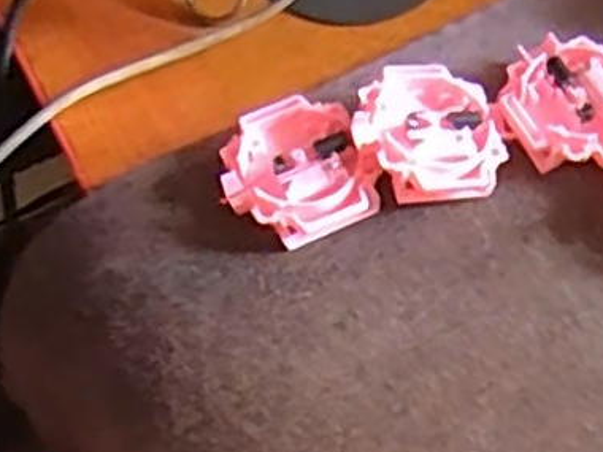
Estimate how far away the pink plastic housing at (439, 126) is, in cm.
33.9
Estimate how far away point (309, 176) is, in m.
0.33
